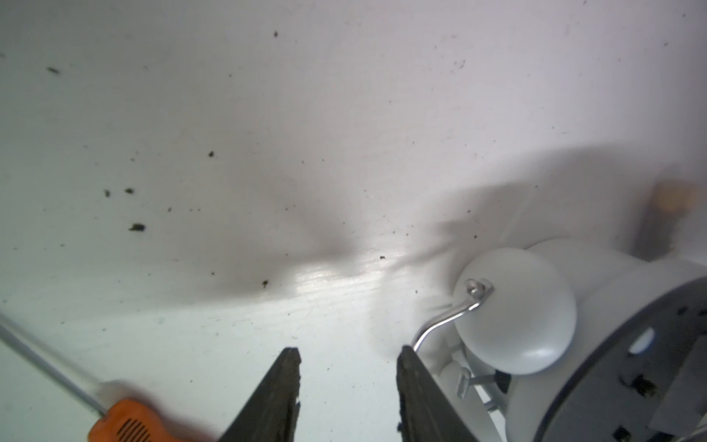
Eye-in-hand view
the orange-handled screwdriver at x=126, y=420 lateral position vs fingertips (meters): left by 0.096
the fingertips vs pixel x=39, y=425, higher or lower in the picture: higher
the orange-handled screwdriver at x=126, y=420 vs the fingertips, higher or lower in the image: lower
